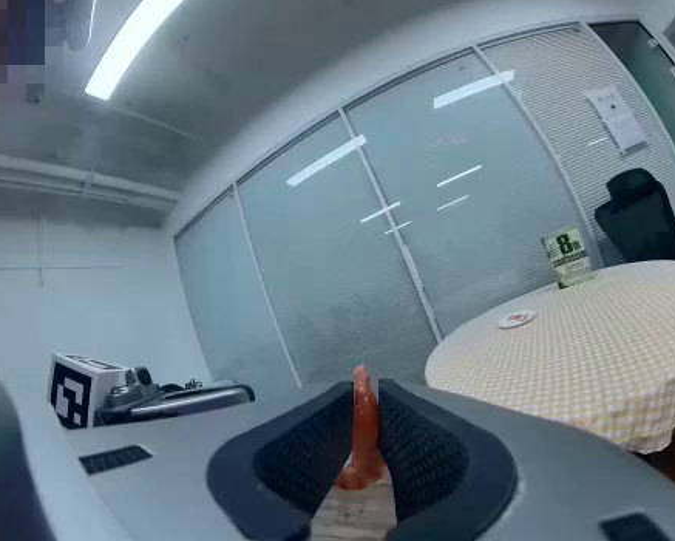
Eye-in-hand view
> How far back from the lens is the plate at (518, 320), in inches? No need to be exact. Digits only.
29
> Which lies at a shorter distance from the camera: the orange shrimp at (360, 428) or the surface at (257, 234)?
orange shrimp at (360, 428)
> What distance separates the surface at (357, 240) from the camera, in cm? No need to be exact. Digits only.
149
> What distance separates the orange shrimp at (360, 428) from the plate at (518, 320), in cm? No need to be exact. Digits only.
93
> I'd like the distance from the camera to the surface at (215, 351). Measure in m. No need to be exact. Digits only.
2.09
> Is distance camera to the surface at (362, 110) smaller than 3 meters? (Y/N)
Y
